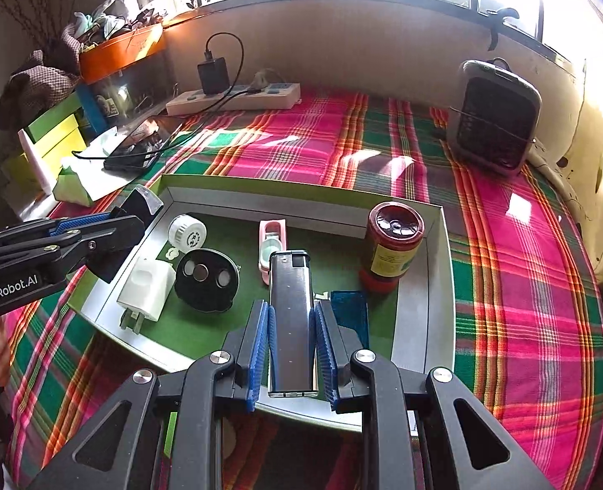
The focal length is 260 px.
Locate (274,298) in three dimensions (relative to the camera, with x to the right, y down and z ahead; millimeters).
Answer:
(-13, 26, 121)

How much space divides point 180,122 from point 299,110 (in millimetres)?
197

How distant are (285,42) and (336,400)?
0.544m

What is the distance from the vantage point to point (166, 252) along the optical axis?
193mm

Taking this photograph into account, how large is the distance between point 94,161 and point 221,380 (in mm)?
345

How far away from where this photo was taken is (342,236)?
0.195 metres

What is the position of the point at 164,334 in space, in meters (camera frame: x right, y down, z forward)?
(-0.092, 0.061, 0.148)

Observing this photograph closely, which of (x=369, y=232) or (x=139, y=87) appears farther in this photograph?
(x=139, y=87)

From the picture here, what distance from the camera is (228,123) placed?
0.346 m

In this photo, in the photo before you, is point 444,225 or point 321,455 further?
point 444,225

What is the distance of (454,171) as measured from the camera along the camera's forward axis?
0.252m

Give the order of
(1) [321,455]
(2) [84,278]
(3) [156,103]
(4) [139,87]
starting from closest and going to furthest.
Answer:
1. (1) [321,455]
2. (2) [84,278]
3. (4) [139,87]
4. (3) [156,103]

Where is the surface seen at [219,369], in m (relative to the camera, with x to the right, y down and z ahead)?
(-0.025, 0.039, 0.071)

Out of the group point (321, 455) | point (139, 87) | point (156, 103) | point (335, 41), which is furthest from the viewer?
point (156, 103)

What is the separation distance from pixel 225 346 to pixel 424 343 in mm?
121

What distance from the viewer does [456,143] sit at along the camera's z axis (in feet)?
0.862

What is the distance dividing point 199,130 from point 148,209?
0.259 meters

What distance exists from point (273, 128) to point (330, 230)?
0.198 meters

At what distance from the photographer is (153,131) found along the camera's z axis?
323 millimetres

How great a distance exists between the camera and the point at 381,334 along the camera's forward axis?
0.146 meters

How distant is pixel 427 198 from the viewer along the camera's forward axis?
225 mm

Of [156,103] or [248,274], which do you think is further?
[156,103]

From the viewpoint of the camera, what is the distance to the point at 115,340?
0.110 metres
